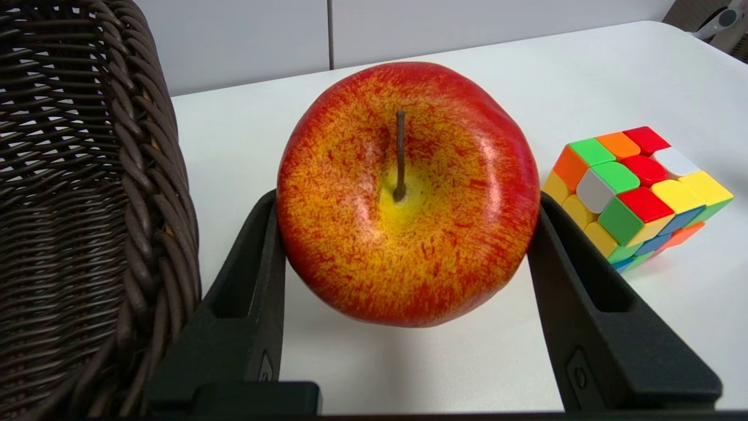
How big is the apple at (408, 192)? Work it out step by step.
Real span ≈ 6.9 cm
Opposite edges: (408, 62), (408, 325)
Span in the image = 325 − 62 = 263 px
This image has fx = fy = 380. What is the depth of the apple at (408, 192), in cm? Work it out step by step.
Depth = focal length × real span / span in the image = 380 × 6.9 / 263 = 10.0 cm
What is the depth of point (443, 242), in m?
0.093
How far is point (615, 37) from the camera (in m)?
0.416
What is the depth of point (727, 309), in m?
0.203
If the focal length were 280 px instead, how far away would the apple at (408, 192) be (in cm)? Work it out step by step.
Depth = focal length × real span / span in the image = 280 × 6.9 / 263 = 7.3 cm
